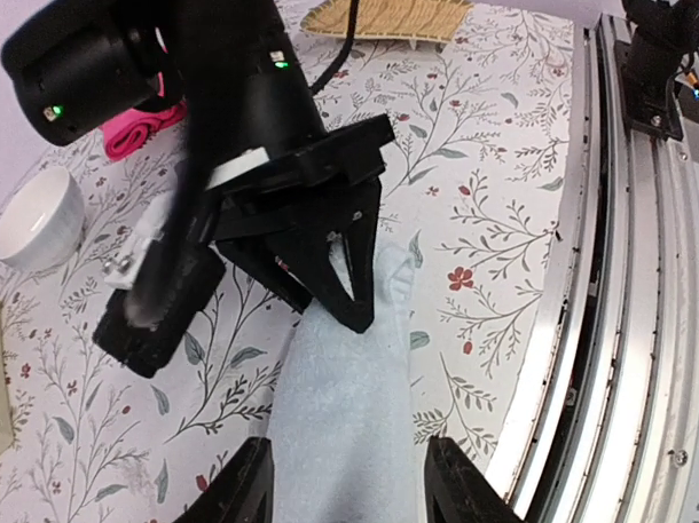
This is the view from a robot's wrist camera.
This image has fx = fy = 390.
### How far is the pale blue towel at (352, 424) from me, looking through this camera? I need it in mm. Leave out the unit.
171

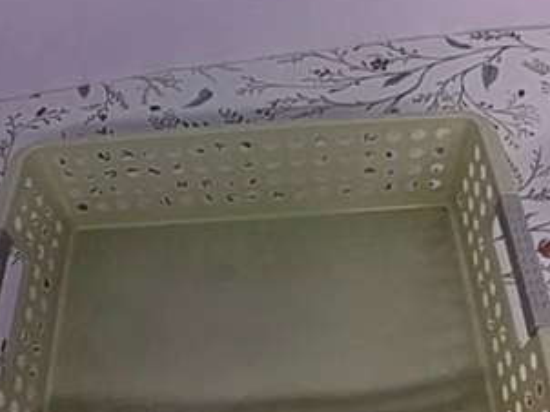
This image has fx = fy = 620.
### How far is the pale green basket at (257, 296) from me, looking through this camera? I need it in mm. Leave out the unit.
386

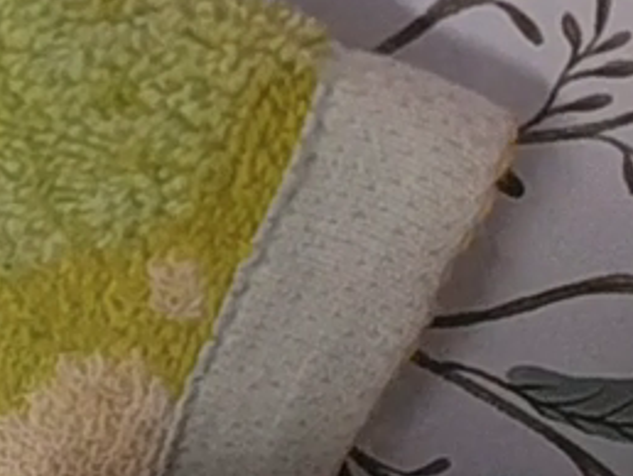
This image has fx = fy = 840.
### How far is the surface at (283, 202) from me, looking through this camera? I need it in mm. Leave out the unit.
83

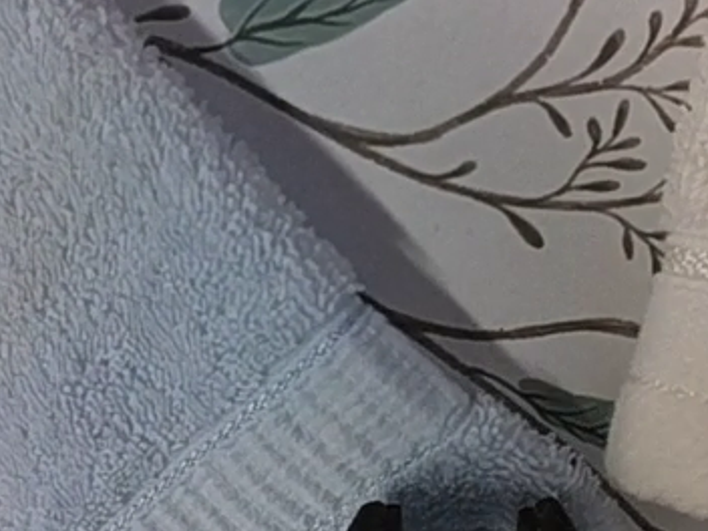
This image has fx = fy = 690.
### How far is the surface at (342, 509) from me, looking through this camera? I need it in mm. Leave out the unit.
107

